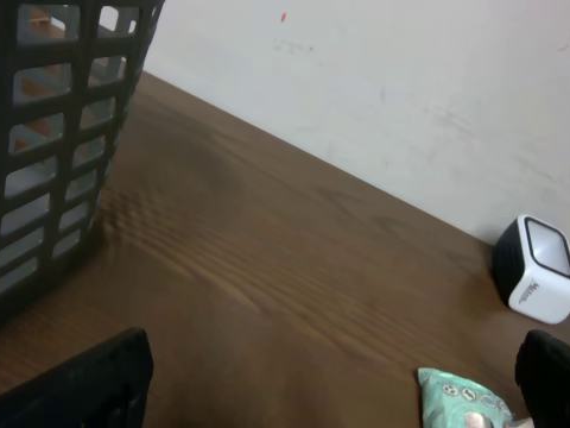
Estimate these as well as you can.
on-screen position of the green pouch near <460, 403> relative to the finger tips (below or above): below
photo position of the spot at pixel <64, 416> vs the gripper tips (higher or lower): lower
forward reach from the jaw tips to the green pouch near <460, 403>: 5.0 in
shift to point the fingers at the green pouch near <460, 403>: 3.8 in to the right, then 7.2 in down
